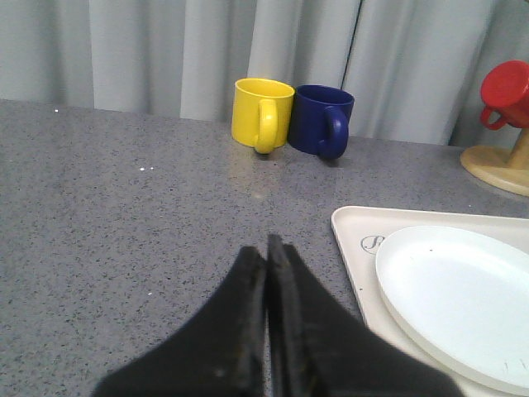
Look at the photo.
### Hey, how wide's the yellow mug located at [263, 99]?
a. 4 cm b. 2 cm c. 17 cm d. 8 cm
d

